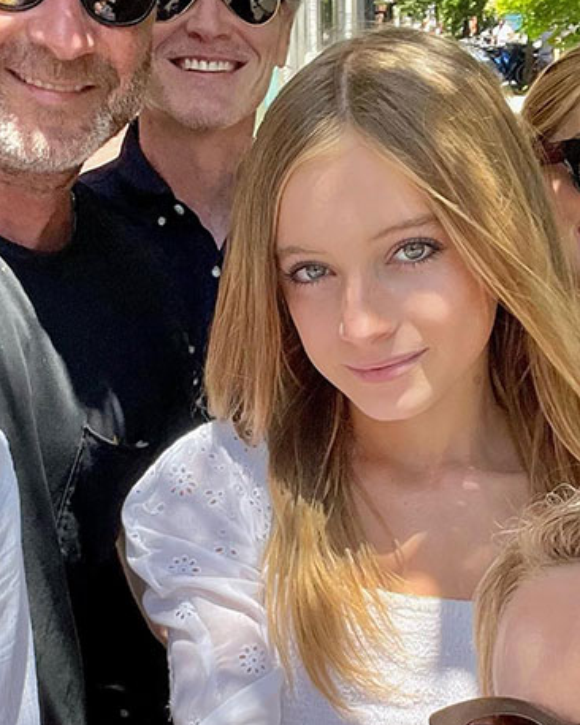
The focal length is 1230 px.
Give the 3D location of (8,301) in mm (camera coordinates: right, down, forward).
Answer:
(-484, -105, 2106)

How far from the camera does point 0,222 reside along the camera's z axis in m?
2.27

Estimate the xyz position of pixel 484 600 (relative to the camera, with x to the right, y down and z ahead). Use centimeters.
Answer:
(24, 29, 151)

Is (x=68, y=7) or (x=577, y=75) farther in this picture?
(x=577, y=75)

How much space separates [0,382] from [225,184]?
1331 millimetres

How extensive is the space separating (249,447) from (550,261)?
57cm

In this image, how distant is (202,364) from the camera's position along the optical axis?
2.56m

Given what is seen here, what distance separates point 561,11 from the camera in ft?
67.9

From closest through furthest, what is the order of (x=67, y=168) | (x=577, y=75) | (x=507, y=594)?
(x=507, y=594), (x=67, y=168), (x=577, y=75)

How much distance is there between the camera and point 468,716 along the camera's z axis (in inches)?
51.4

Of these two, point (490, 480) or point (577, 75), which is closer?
point (490, 480)

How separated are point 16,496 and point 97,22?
3.75ft

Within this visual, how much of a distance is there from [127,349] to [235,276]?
41cm

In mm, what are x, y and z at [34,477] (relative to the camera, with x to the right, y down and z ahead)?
(-428, 191, 2024)

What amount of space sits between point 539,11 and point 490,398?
64.2ft

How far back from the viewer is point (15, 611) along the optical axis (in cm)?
147

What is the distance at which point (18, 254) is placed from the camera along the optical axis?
225 cm

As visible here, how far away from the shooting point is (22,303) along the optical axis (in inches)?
84.4

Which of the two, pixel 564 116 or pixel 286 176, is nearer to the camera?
pixel 286 176

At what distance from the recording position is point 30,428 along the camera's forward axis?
2048mm

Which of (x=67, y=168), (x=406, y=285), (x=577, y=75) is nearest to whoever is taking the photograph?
(x=406, y=285)

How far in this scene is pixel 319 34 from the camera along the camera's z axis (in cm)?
2983

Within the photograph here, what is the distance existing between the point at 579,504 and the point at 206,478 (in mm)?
709
